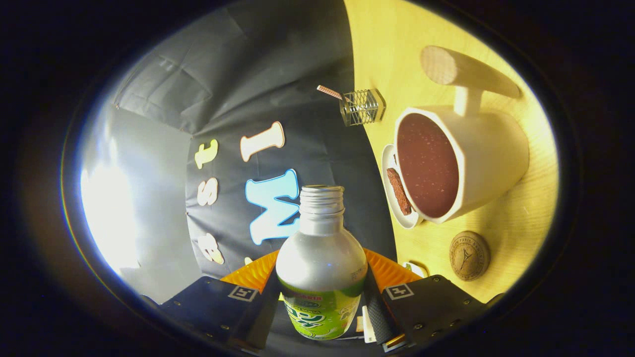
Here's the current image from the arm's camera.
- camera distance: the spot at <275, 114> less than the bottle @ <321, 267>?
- no
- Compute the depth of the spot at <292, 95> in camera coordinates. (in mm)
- ~735 millimetres
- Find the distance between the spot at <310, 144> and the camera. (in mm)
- ~672 millimetres
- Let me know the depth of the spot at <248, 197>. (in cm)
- ~71.1 centimetres
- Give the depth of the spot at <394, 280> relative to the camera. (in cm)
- ~7.8 centimetres
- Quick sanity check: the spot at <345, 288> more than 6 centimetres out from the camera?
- yes
